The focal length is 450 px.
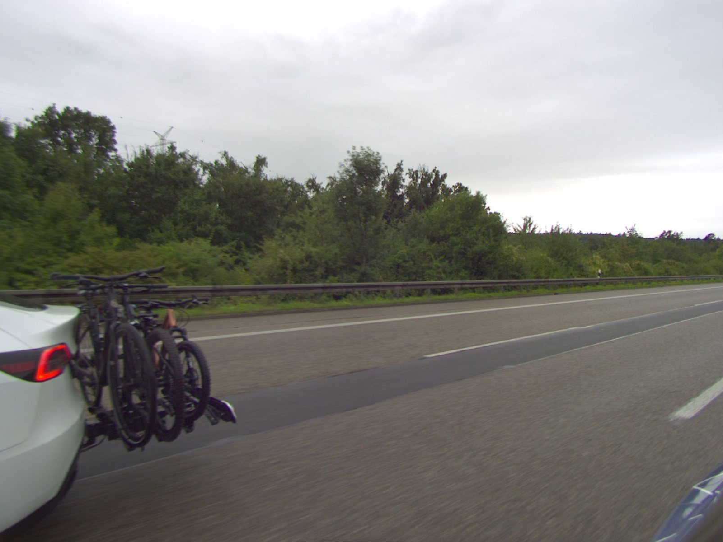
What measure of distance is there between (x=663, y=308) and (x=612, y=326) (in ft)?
23.0

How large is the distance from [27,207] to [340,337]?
15.1 m

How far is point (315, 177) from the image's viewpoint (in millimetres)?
76870

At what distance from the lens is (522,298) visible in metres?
21.1

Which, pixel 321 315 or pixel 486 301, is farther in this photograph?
pixel 486 301

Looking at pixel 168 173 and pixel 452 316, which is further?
pixel 168 173

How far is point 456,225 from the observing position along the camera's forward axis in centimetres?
2648

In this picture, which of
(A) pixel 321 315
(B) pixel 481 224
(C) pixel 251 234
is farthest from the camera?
(C) pixel 251 234

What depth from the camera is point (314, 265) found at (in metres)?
20.7

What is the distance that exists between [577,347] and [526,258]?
2361 cm

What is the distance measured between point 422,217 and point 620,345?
20684 mm

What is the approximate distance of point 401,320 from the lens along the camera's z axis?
12.3 metres

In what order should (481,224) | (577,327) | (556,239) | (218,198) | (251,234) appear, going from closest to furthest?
(577,327) → (481,224) → (556,239) → (218,198) → (251,234)

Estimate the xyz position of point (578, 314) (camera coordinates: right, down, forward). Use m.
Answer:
(6.88, 1.32, 14.50)

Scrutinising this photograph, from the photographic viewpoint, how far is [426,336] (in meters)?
9.56

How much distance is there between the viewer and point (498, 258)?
27.5 m

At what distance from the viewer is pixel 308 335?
9.46 metres

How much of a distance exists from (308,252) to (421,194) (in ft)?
191

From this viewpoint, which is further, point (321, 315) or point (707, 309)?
point (707, 309)

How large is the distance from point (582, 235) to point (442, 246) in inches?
673

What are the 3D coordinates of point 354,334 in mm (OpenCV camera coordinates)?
(-154, 1303, 9663)

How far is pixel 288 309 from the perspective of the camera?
13.9m

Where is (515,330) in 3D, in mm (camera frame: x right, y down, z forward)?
(3552, 1327, 10476)
